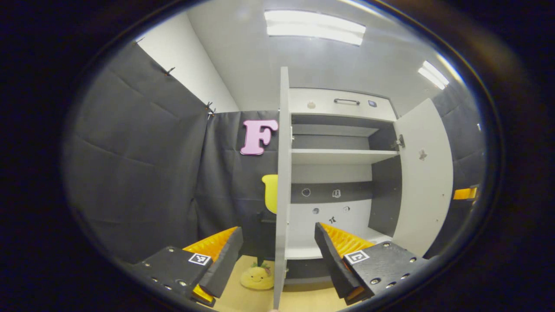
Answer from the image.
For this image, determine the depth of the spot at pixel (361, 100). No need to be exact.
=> About 31 cm.
